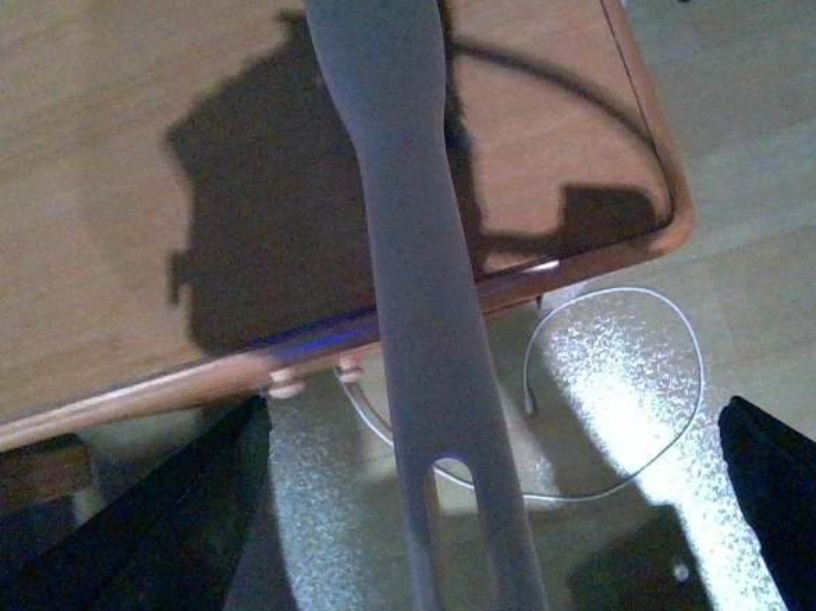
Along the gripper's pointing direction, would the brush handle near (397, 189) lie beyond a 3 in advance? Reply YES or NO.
NO.
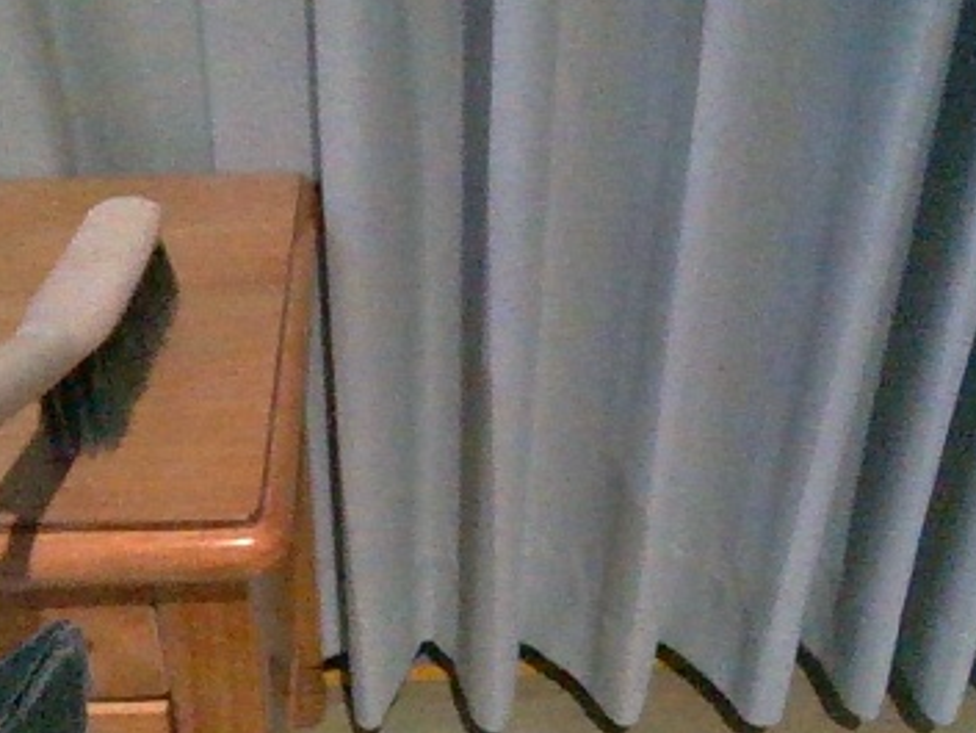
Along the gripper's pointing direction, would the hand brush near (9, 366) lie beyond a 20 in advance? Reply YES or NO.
NO.
